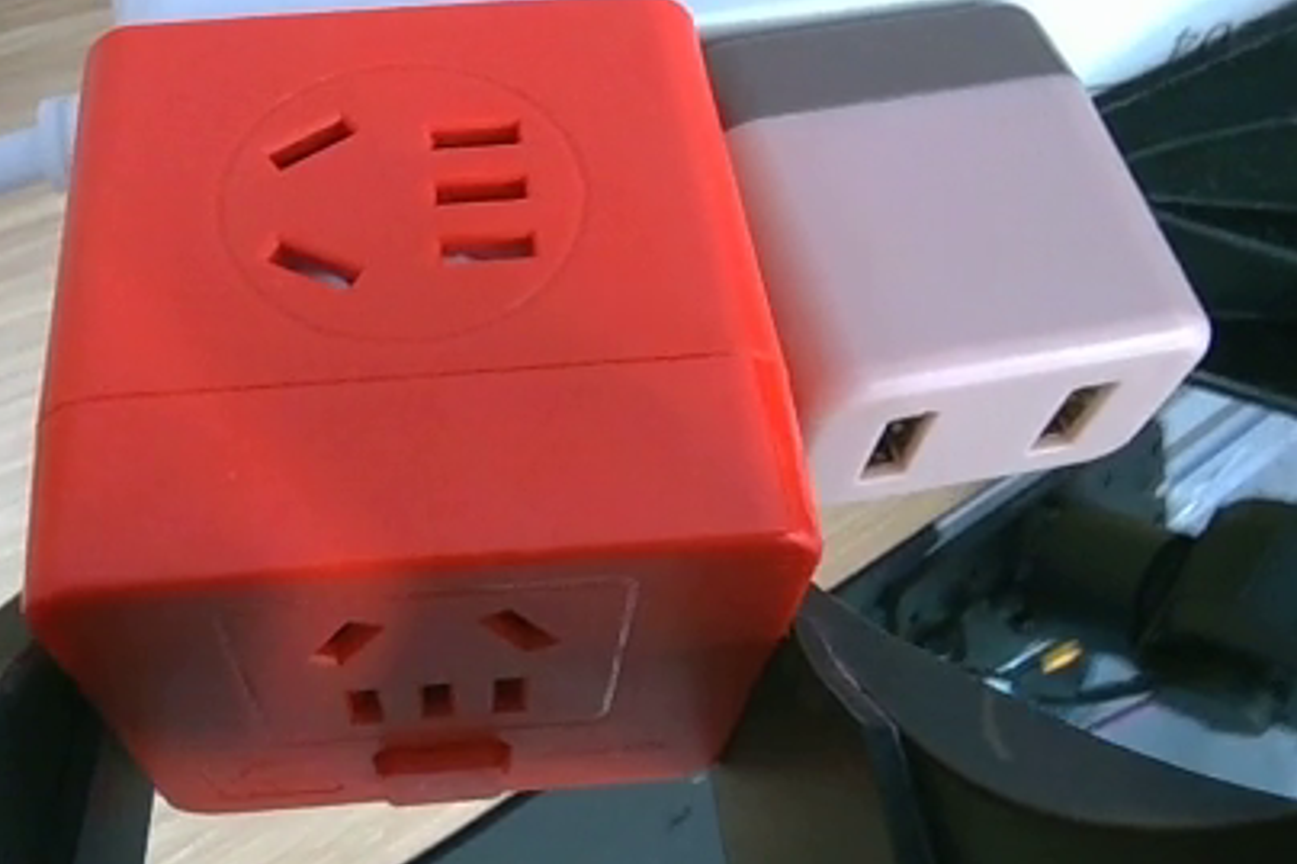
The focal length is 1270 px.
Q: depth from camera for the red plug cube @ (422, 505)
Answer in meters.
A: The range from the camera to the red plug cube @ (422, 505) is 0.092 m.
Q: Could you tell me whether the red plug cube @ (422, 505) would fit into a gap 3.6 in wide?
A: yep
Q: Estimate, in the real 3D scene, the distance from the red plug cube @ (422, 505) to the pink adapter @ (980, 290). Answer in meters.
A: From the red plug cube @ (422, 505) to the pink adapter @ (980, 290) it is 0.058 m.
